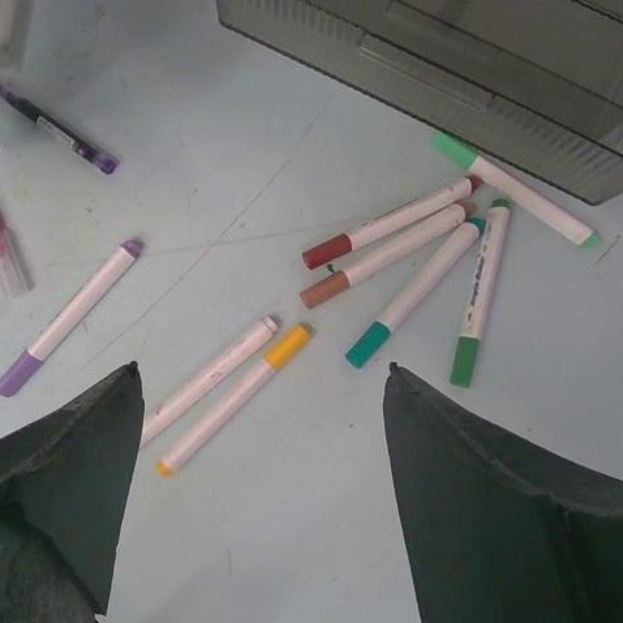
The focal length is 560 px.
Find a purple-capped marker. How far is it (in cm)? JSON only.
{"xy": [111, 270], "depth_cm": 34.9}
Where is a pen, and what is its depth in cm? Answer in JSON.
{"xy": [81, 146], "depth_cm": 36.1}
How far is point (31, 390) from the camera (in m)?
0.347
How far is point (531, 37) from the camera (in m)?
0.308
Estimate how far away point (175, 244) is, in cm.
36.1
